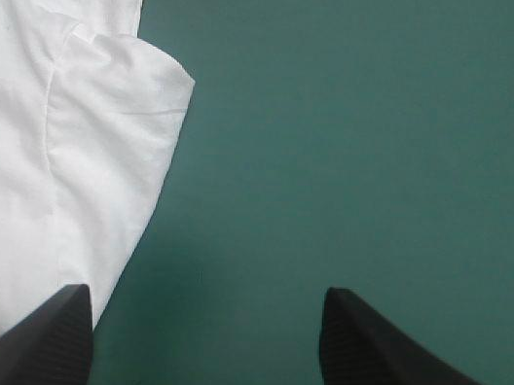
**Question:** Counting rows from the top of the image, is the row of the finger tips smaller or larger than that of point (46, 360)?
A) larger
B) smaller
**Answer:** B) smaller

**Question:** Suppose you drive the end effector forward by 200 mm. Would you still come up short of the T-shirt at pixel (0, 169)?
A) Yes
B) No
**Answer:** B) No

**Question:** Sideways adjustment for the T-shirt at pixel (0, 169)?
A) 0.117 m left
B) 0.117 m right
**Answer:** A) 0.117 m left

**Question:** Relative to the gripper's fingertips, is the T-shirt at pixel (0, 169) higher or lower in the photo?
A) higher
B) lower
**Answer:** A) higher

